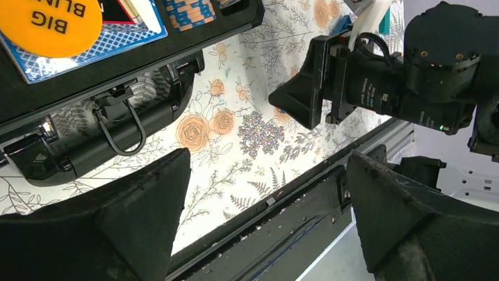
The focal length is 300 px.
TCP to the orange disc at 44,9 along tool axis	0.059 metres
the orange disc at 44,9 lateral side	left
